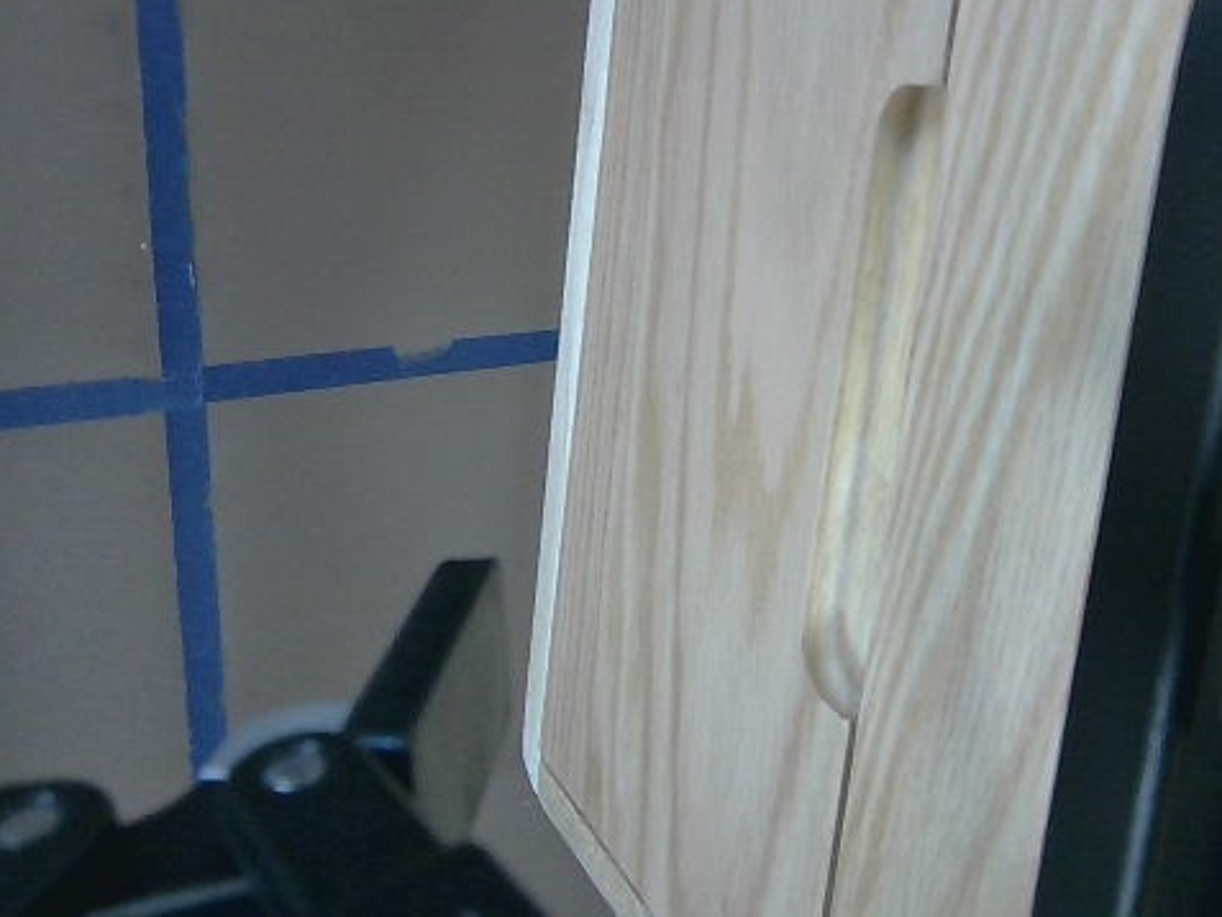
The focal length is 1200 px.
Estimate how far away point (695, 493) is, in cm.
28.7
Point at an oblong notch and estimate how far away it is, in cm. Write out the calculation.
Position in the image: (864, 431)
Opposite edges: (827, 701), (919, 85)
Apparent size = √((919 - 827)² + (701 - 85)²) = 623 px
Actual size ≈ 12.2 cm
Depth = focal length · actual size / apparent size = 1200 · 12.2 / 623 = 23.5 cm
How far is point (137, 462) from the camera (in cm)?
30.9
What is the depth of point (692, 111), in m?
0.290
